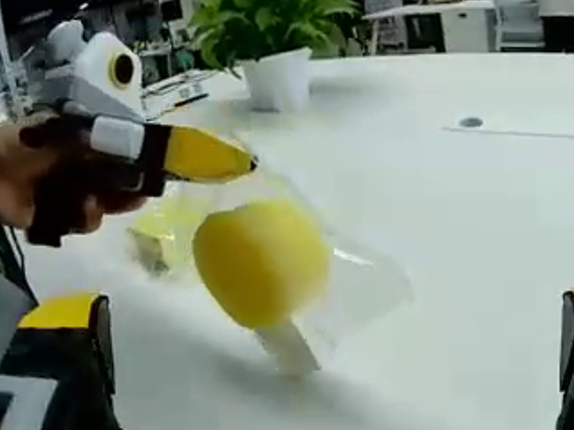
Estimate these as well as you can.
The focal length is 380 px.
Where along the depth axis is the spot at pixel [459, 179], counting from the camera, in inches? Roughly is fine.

17 in.

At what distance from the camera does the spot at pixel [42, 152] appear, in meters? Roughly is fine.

0.23 m.

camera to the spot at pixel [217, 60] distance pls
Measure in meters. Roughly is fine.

0.82 m.

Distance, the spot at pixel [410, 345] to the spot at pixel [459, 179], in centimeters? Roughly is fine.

25 cm.

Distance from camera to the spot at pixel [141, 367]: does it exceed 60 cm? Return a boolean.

False

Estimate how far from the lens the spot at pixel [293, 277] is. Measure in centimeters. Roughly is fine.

20 cm.

